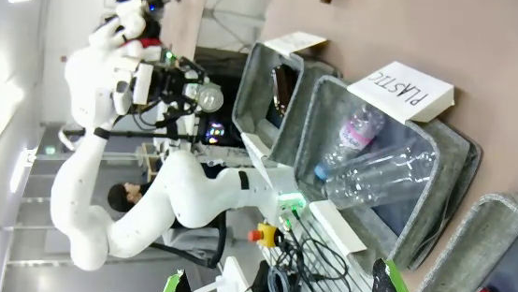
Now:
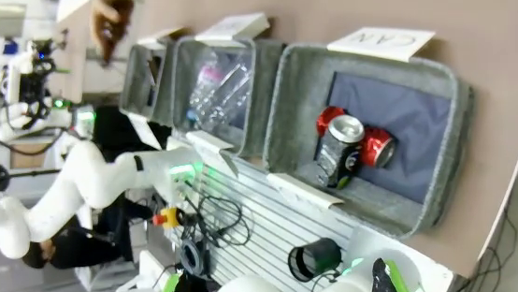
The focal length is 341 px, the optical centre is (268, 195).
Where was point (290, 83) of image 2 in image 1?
[469, 232]
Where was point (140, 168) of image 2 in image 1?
[245, 187]
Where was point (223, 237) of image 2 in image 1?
[320, 284]
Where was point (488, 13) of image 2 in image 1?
out of view
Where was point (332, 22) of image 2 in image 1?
out of view
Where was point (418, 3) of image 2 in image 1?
out of view
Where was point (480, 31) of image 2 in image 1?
out of view
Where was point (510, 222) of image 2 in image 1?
out of view
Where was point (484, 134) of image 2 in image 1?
out of view
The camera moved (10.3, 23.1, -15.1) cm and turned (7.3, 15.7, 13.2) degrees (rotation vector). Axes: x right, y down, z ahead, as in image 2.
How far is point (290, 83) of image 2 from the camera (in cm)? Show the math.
In image 1: (469, 232)
Lens distortion: too large to triangulate
Depth ≈ 54.2 cm
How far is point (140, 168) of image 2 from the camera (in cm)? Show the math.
In image 1: (245, 187)
Lens distortion: too large to triangulate
Depth ≈ 103.2 cm
